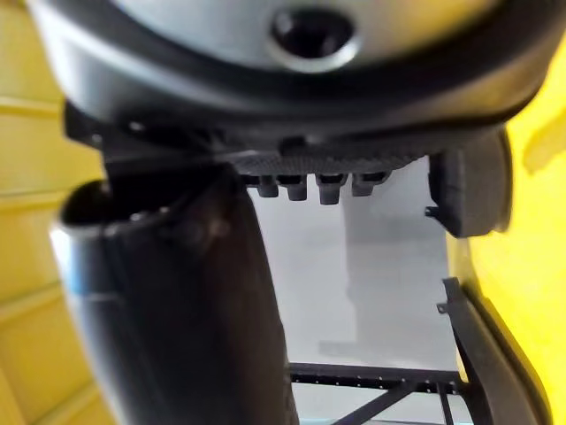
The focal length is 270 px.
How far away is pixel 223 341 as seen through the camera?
6.7cm

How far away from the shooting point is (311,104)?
7.2 cm

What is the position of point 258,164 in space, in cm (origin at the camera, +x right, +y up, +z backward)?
(-1.0, 1.7, -8.7)

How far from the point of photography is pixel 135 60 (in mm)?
64

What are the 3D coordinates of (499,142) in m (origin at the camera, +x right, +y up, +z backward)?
(0.076, 0.027, -0.096)

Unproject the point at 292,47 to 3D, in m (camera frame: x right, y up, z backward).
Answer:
(0.001, 0.047, -0.074)

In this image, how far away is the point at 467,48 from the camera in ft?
0.21

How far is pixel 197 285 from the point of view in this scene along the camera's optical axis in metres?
0.07

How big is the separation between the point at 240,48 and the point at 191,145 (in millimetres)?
29

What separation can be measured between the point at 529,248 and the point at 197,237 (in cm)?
12.5

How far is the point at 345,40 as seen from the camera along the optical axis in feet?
0.24

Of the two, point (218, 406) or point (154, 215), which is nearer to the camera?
point (154, 215)

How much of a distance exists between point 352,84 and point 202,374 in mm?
86

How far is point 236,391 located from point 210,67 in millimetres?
85

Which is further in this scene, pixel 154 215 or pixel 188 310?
pixel 188 310

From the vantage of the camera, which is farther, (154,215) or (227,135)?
(227,135)

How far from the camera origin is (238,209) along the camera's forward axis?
5.2 centimetres

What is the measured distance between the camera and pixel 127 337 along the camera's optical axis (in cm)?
5.9

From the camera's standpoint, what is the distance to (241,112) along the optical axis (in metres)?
0.07

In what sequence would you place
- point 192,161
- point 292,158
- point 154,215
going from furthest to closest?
point 292,158 > point 192,161 > point 154,215

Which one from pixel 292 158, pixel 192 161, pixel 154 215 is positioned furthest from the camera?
pixel 292 158

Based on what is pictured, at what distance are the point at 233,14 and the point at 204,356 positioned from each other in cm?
8.7

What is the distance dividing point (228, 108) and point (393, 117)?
0.04 metres
